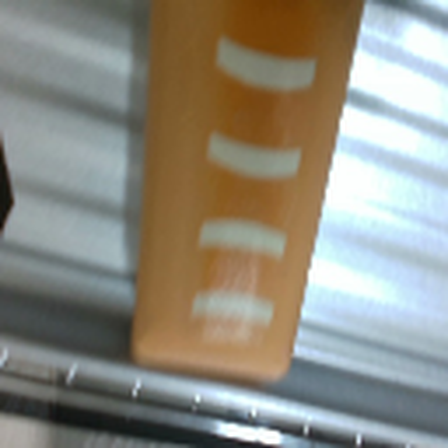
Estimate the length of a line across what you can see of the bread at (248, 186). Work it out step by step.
Real span ≈ 4.3 cm
Edges: (145, 181), (323, 191)
Span in the image = √((323 − 145)² + (191 − 181)²) = 178 px
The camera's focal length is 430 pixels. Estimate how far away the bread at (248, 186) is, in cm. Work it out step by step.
Distance from the camera = focal length × real span / span in the image = 430 × 4.3 / 178 = 10.4 cm
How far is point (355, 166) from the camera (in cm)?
12.8
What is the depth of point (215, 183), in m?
0.098
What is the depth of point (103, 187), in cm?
12.3
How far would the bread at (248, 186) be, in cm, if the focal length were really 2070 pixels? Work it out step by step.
Distance from the camera = focal length × real span / span in the image = 2070 × 4.3 / 178 = 50.0 cm
